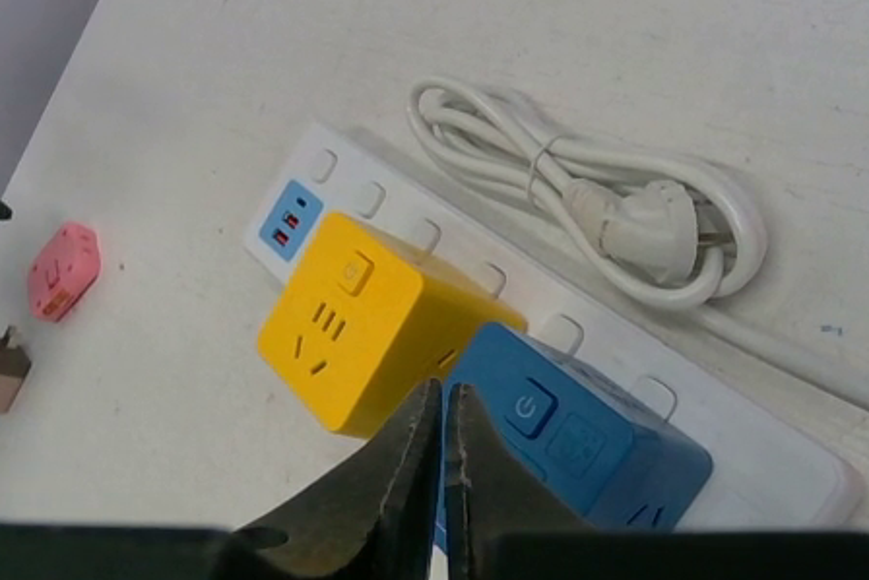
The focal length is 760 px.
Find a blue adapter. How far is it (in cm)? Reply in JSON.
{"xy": [619, 466], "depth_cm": 18.3}
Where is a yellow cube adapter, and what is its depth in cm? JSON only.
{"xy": [373, 317], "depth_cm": 24.1}
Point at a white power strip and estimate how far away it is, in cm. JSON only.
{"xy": [774, 480], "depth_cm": 21.9}
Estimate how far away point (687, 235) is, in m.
0.243
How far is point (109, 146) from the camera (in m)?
0.582
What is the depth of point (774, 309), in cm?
25.9
